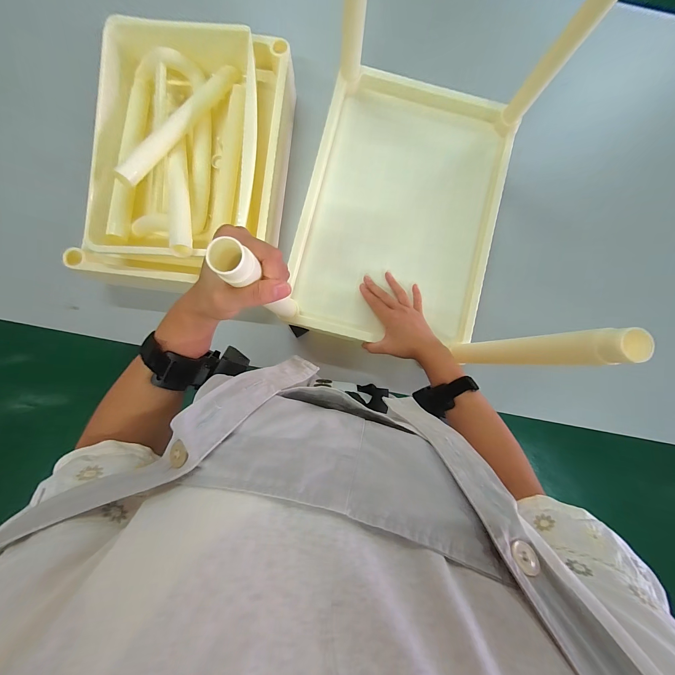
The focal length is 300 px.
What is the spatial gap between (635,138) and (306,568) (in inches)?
50.21

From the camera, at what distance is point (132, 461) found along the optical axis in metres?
0.248

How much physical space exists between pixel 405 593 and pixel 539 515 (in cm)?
18.6

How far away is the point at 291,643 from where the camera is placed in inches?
5.32

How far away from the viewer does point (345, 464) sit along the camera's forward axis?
21.4 centimetres

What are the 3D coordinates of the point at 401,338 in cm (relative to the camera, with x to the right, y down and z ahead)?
(10.0, 0.1, 46.8)

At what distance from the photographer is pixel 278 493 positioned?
0.189 meters

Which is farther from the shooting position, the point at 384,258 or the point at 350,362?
the point at 350,362

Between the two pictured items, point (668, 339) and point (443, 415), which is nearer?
point (443, 415)

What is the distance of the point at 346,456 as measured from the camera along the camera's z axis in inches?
8.65

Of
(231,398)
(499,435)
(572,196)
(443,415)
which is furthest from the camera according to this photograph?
(572,196)

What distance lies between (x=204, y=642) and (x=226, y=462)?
9.0cm

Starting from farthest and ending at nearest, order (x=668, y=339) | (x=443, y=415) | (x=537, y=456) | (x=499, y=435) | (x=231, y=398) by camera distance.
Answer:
(x=537, y=456), (x=668, y=339), (x=443, y=415), (x=499, y=435), (x=231, y=398)

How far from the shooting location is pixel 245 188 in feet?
1.626

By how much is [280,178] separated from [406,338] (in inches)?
15.47

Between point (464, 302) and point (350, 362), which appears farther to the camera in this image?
point (350, 362)

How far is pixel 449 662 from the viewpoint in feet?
0.452

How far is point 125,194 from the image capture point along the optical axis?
0.504m

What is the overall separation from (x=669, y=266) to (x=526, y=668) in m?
1.089

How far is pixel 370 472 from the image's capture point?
0.693ft

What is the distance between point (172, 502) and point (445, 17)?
104.3cm

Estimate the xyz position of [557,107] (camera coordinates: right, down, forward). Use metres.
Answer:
(0.703, -0.735, 0.963)

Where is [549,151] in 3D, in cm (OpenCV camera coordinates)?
(72.4, -63.7, 103.0)
